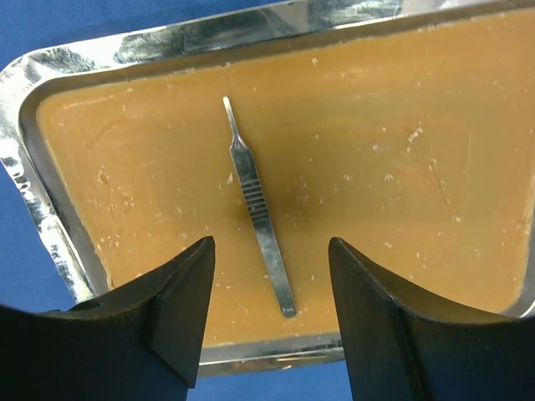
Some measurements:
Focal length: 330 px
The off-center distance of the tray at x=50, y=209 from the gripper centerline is 10 centimetres left.
